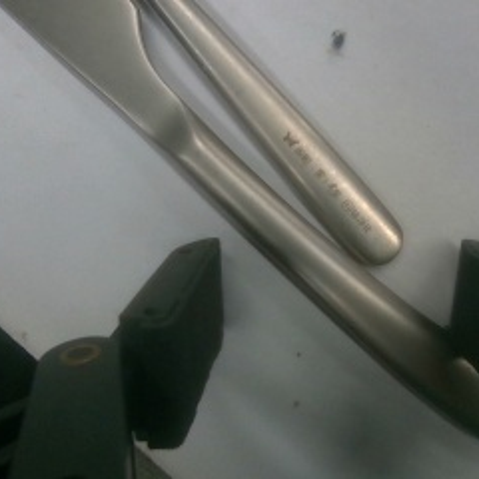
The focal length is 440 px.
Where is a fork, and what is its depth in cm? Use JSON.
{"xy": [294, 138], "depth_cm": 10.5}
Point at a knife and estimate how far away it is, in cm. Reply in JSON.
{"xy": [306, 260], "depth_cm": 10.8}
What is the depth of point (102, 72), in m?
0.105
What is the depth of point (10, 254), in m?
0.108
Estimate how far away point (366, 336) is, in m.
0.108
